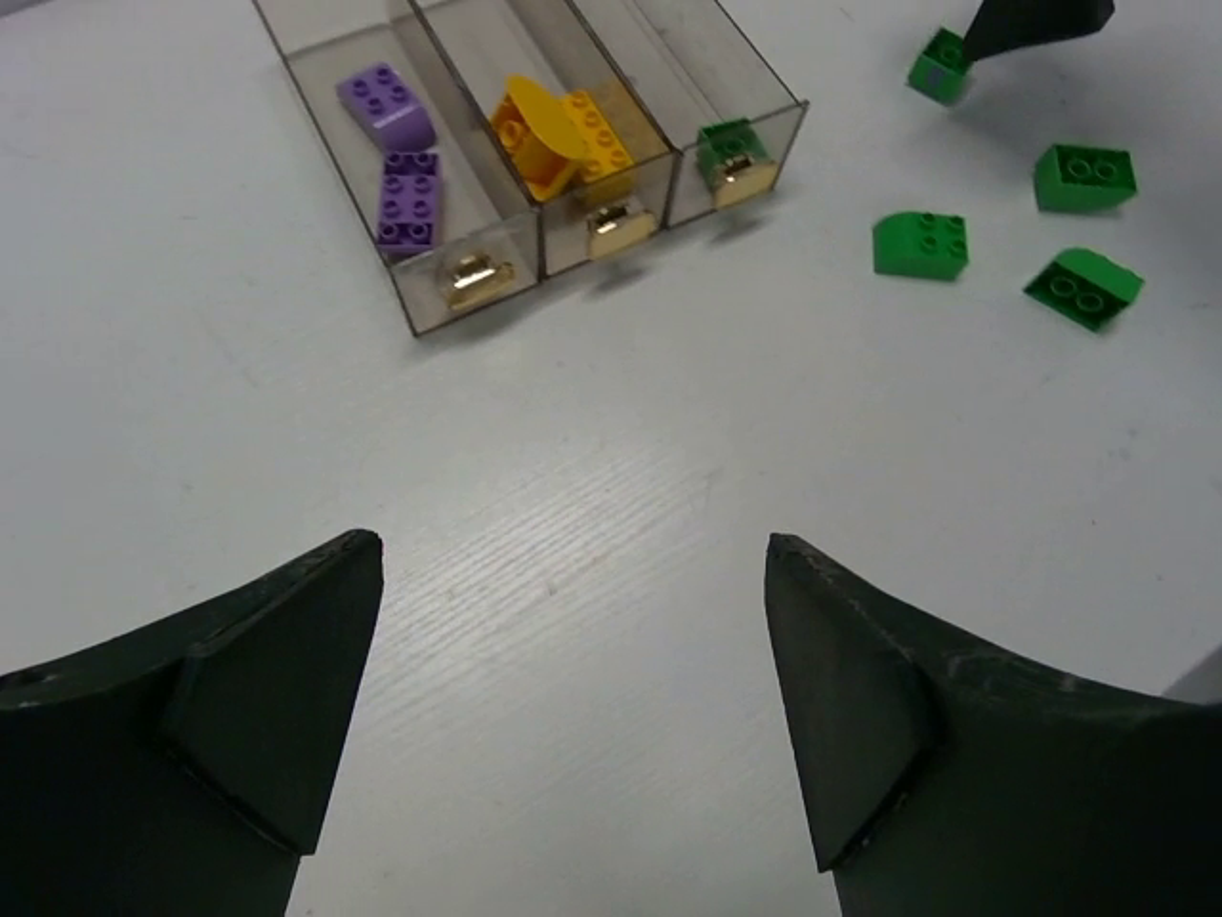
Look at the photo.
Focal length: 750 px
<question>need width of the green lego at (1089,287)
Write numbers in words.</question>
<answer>four centimetres</answer>
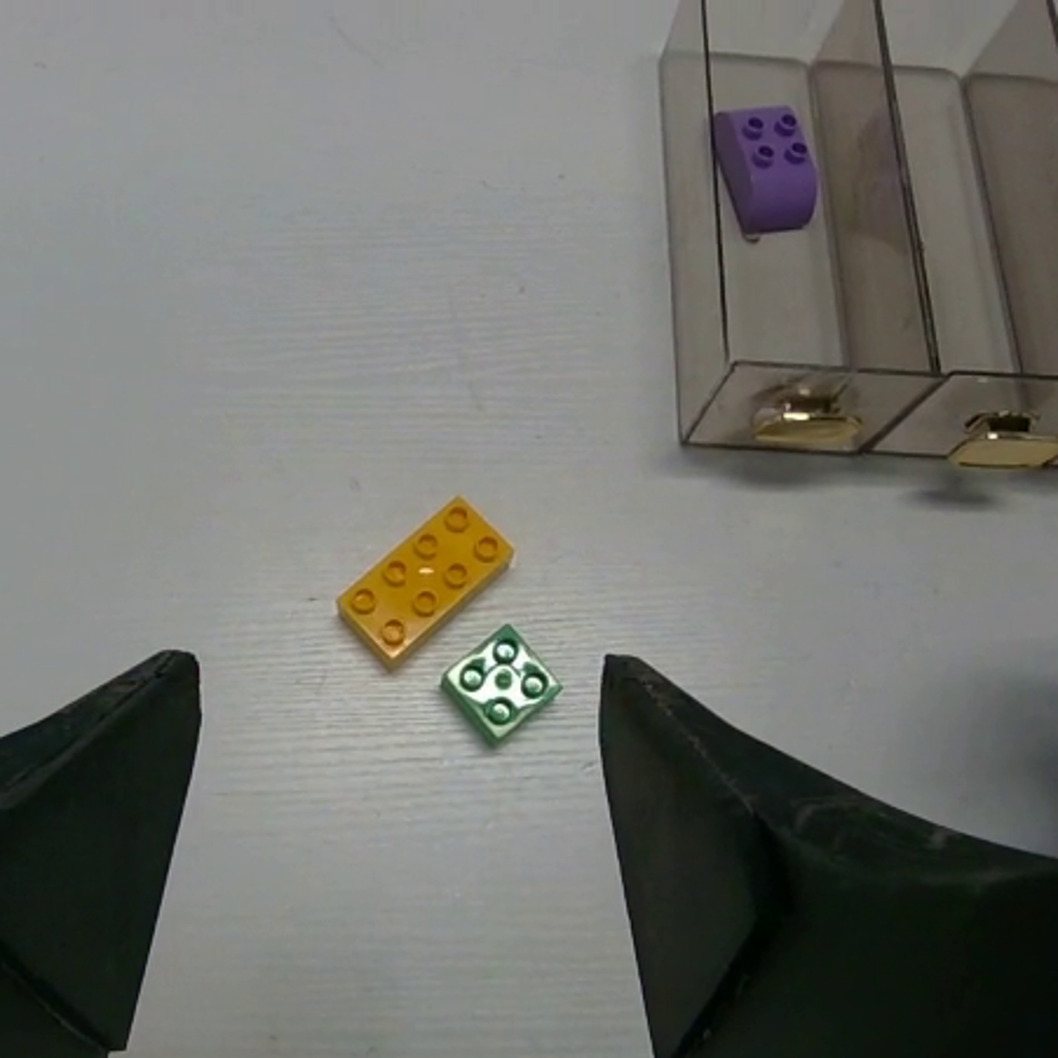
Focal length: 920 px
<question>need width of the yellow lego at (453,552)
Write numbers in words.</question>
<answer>three centimetres</answer>
